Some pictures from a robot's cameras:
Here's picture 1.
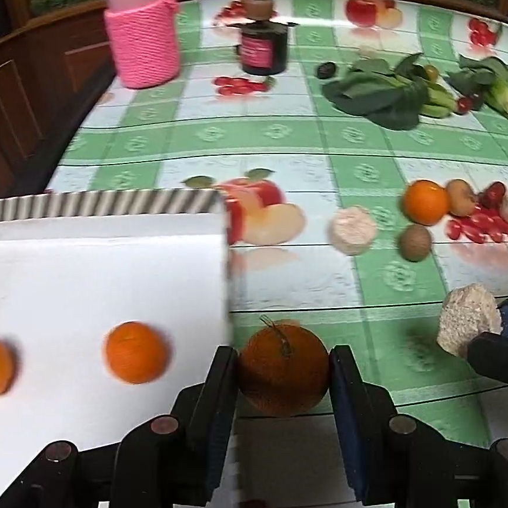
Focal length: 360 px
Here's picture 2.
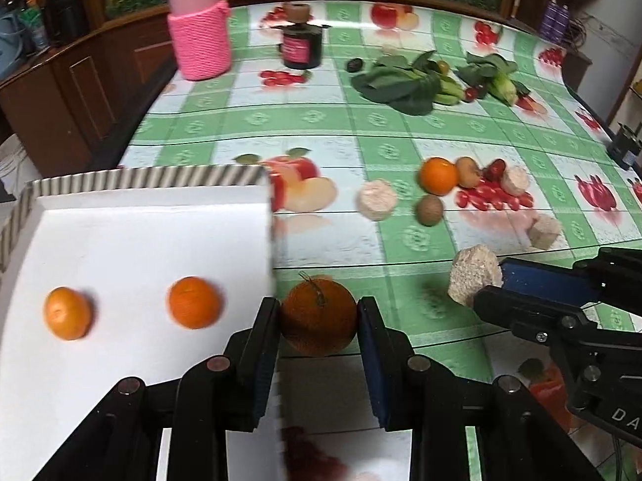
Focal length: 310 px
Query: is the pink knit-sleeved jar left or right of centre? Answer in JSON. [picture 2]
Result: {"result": "left"}
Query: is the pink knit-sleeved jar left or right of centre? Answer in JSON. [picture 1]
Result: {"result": "left"}
